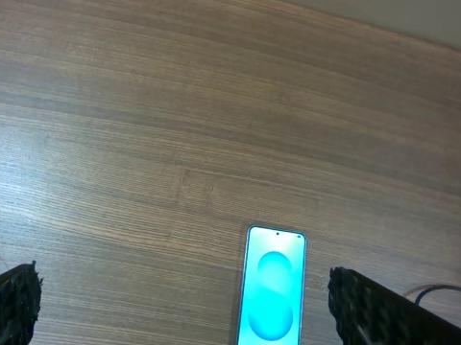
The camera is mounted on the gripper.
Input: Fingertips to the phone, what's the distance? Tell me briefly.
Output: Looks like 285 mm.
